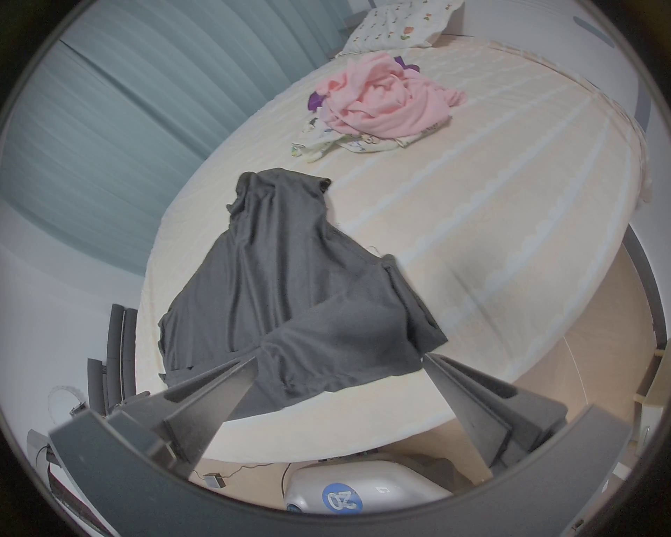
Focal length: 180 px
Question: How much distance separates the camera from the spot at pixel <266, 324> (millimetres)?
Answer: 222 mm

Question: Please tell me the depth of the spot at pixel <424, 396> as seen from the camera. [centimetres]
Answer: 13.2 cm

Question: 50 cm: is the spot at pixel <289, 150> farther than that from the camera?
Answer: no

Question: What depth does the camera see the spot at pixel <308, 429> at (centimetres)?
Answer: 15.9 cm

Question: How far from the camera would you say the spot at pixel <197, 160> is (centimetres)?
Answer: 110.3 cm

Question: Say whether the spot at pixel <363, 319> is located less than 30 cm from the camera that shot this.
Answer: yes

